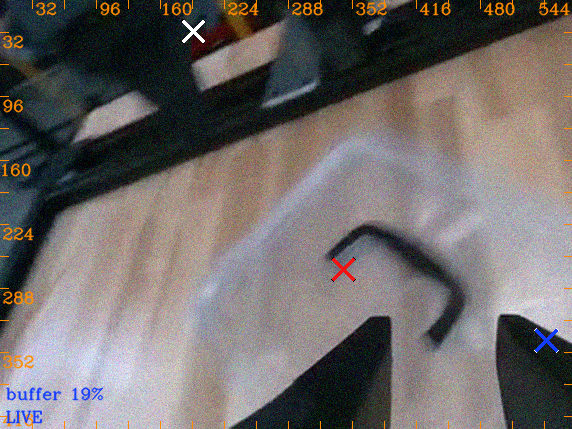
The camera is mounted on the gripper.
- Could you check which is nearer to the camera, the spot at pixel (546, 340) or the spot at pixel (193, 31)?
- the spot at pixel (546, 340)
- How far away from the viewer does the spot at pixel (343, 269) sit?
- ~31.9 centimetres
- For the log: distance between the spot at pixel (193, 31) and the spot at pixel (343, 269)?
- ~15.1 centimetres
